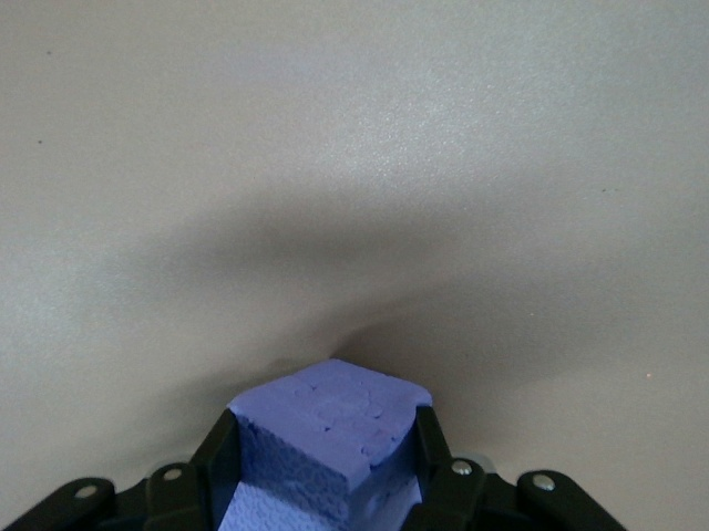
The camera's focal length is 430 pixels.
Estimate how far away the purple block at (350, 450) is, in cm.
14.2
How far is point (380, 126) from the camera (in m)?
0.172
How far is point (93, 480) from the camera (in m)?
0.106
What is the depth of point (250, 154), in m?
0.177
